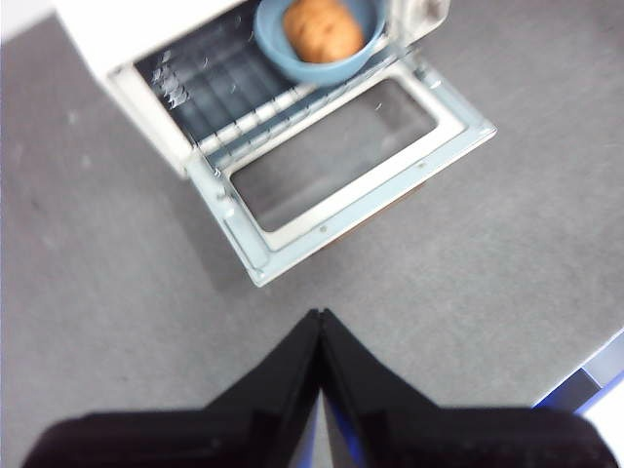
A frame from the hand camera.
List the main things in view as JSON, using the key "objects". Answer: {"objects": ["white toaster oven with its door open", "blue bowl", "brown rounded food item", "grey surface", "black gripper"]}
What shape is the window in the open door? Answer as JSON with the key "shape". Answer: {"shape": "rectangle with rounded corners"}
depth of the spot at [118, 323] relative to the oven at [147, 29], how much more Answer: About 13.4 cm
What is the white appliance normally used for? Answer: Toasting or baking food
